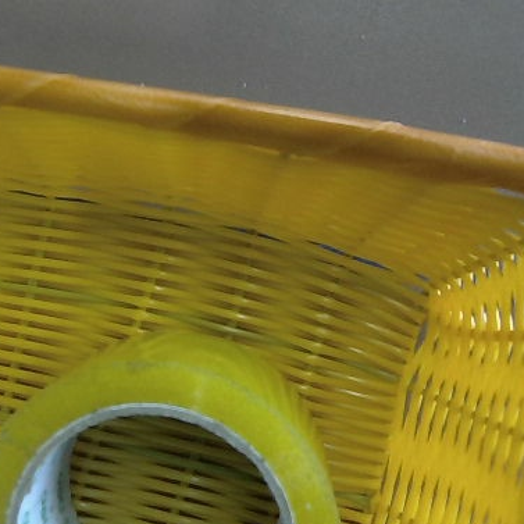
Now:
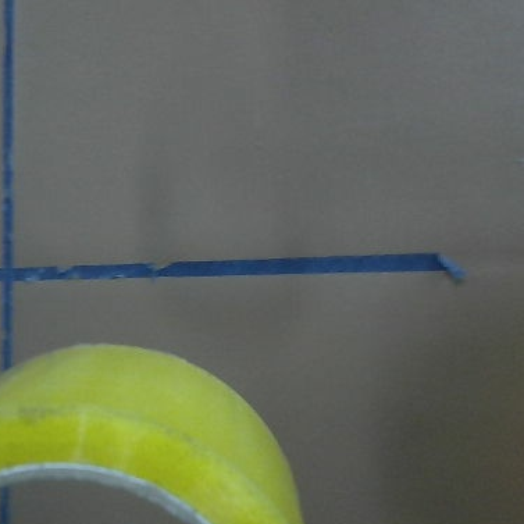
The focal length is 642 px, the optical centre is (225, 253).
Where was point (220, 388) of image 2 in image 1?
moved
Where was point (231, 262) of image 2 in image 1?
out of view
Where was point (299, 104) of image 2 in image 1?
out of view
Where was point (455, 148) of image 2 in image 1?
out of view
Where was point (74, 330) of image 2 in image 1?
out of view
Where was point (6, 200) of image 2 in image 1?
out of view
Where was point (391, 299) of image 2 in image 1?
out of view
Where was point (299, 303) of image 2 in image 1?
out of view
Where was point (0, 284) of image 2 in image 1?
out of view
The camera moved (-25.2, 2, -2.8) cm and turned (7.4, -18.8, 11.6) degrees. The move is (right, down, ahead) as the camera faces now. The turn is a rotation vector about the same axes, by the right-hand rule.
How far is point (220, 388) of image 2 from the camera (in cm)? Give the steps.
Same point in image 1: it moved, so can't triangulate
Depth ≈ 15.8 cm
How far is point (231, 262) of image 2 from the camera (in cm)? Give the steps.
Same point in image 1: out of view, so can't triangulate
Depth ≈ 40.3 cm
